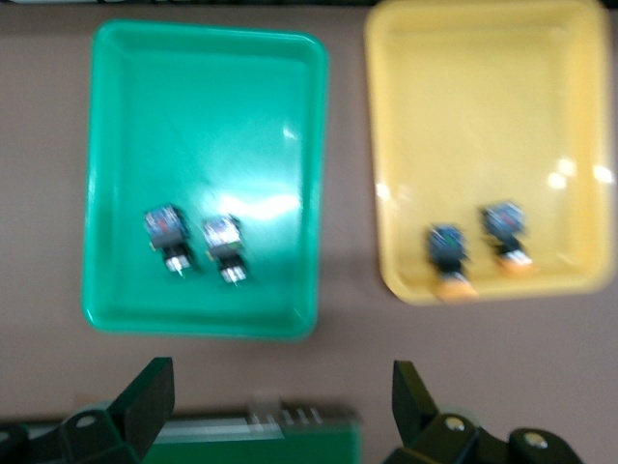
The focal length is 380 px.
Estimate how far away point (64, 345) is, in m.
0.425
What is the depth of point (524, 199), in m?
0.447
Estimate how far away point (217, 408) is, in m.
0.434
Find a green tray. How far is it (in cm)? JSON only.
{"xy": [207, 115], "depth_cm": 42.9}
